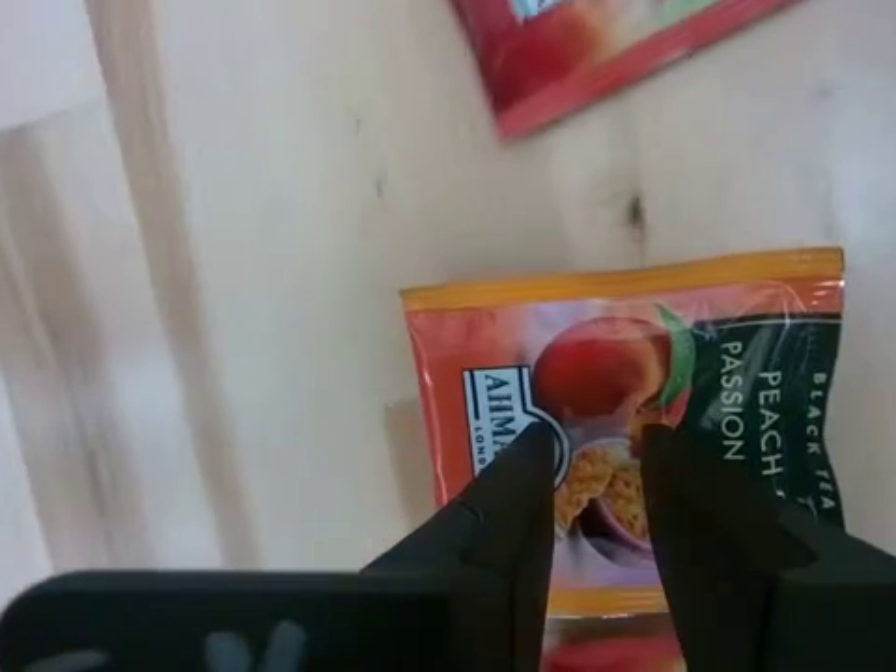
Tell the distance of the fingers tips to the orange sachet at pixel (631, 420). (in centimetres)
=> The distance separating the orange sachet at pixel (631, 420) from the fingertips is 0.9 centimeters.
